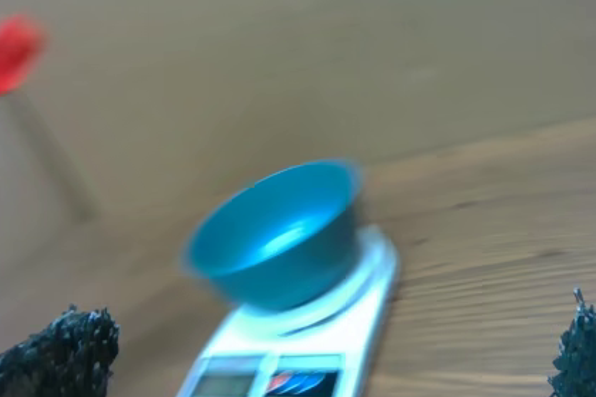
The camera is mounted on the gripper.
What's the forward offset of the blue bowl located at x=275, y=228 from the fingertips along the tool axis?
a. 4 inches b. 26 inches c. 14 inches d. 7 inches
c. 14 inches
The blue bowl sideways from the fingers: how far?
a. right 3 inches b. left 3 inches
b. left 3 inches
Is moving up or moving down in the wrist cam view what aims the gripper at the white scale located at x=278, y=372?
a. down b. up
a. down
Does the end effector need a leftward or rightward shift to align with the white scale?
a. right b. left
b. left
Give me the range from the camera to the white scale.
a. 7 inches b. 14 inches
b. 14 inches
